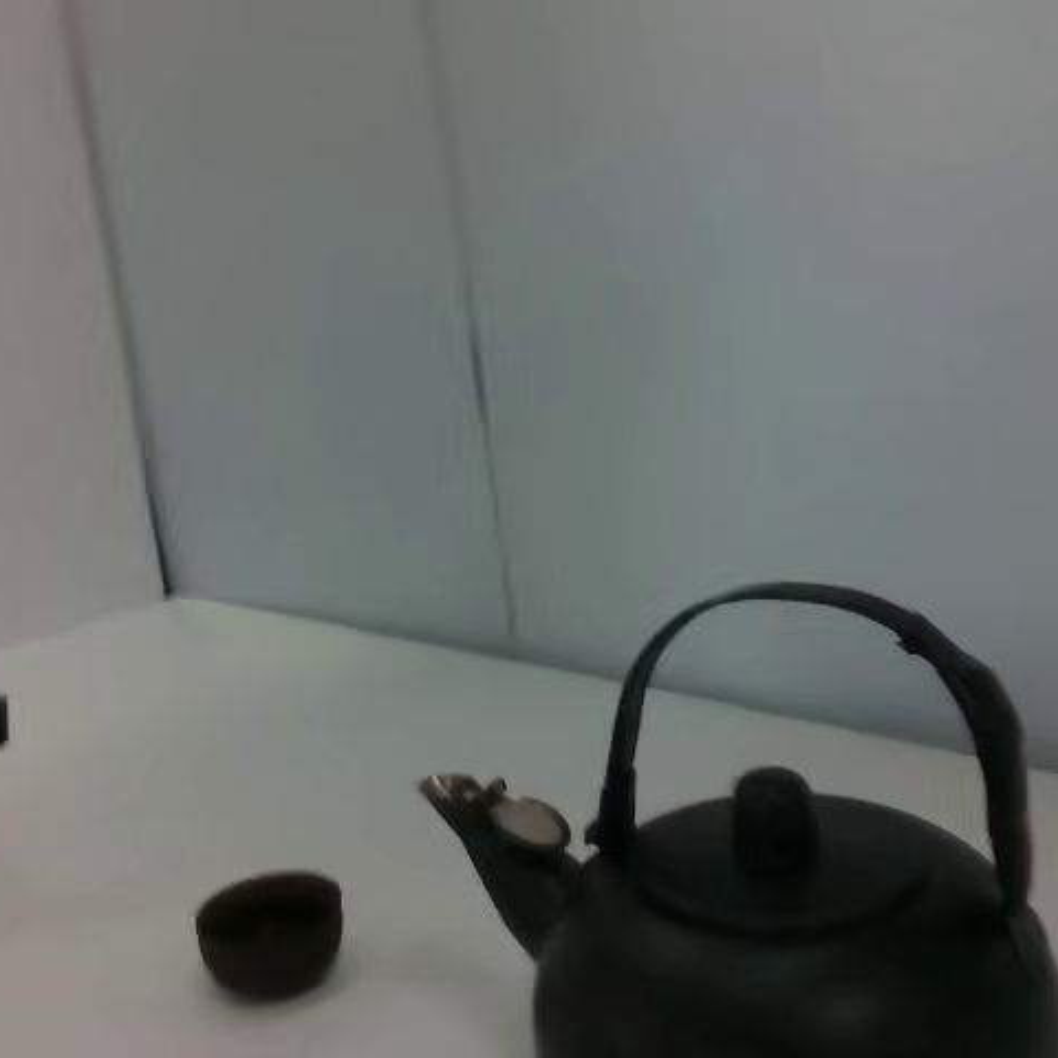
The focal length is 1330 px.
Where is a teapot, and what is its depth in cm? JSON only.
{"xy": [810, 948], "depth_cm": 31.4}
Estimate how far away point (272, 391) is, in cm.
95.1
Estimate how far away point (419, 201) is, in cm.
79.6
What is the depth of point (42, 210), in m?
1.011
